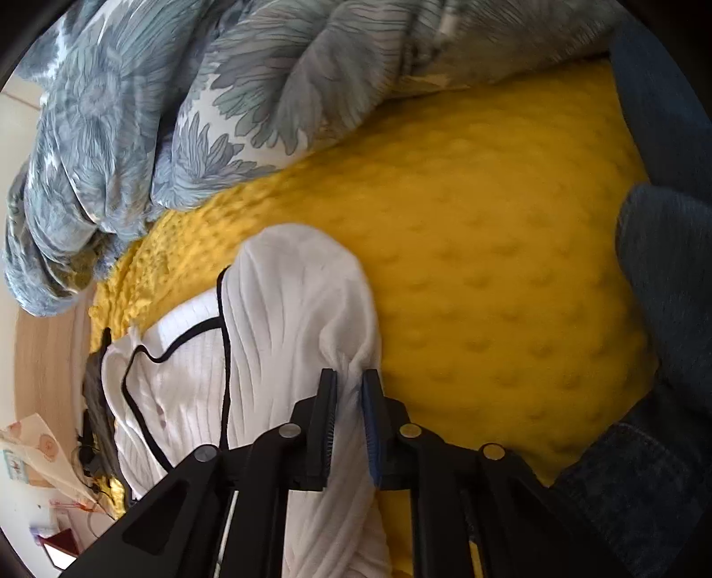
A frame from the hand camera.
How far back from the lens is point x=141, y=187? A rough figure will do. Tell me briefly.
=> About 8 inches.
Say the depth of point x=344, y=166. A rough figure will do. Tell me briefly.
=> About 6 inches from the camera.
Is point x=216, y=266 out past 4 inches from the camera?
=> Yes
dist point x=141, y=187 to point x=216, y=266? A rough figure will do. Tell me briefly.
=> That's roughly 6 inches.
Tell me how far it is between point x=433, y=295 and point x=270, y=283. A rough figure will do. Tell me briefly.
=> The distance is about 3 inches.
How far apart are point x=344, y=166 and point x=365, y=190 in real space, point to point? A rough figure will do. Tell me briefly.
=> 1 inch
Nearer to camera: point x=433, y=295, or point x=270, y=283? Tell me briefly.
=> Point x=433, y=295, by the look of it.
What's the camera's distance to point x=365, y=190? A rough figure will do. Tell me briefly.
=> It's roughly 5 inches from the lens.
